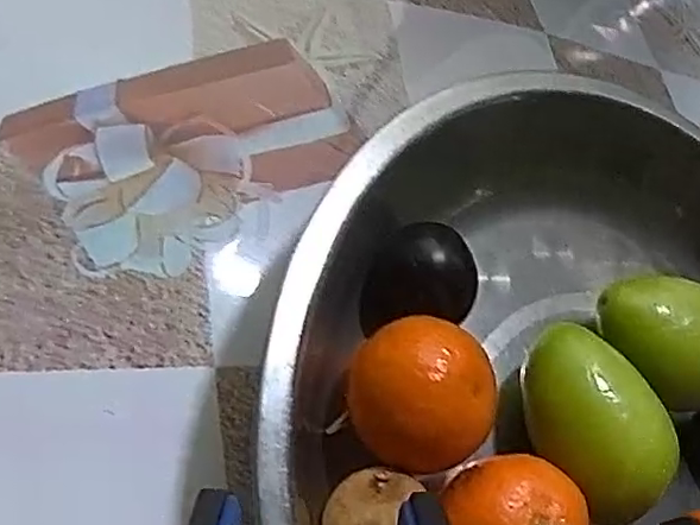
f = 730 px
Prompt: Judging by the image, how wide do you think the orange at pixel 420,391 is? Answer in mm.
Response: About 34 mm

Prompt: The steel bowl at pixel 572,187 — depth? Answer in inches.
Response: About 8.8 in

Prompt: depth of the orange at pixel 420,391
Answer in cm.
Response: About 15.9 cm

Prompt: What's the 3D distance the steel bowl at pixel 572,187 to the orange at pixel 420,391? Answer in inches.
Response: About 4.2 in

